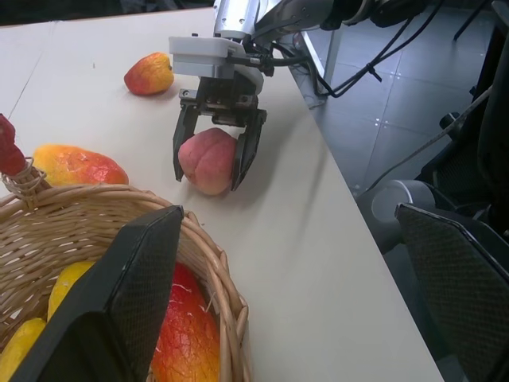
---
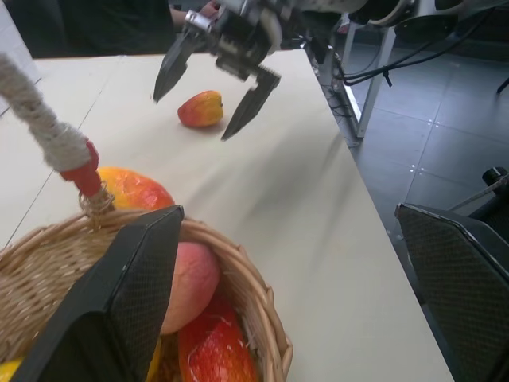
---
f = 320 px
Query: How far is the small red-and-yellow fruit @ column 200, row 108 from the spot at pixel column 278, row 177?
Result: It comes to 16.2 centimeters.
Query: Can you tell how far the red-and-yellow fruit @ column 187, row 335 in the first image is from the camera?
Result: Estimated at 18.9 centimeters.
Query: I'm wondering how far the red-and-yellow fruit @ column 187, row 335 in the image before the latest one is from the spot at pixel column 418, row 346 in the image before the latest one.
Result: 17.2 centimeters
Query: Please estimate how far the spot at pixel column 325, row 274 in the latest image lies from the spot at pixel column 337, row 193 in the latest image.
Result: That's roughly 11.1 centimeters.
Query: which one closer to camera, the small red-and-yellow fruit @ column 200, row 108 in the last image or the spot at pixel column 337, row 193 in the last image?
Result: Should be the spot at pixel column 337, row 193 in the last image.
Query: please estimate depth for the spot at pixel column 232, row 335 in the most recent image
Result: 20.8 centimeters, roughly.
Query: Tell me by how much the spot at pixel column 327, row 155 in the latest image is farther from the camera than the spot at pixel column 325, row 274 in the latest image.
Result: That's about 12.5 centimeters.
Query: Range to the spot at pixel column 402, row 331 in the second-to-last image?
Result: The depth is 23.9 centimeters.
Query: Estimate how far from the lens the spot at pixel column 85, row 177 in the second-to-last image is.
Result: About 29.6 centimeters.
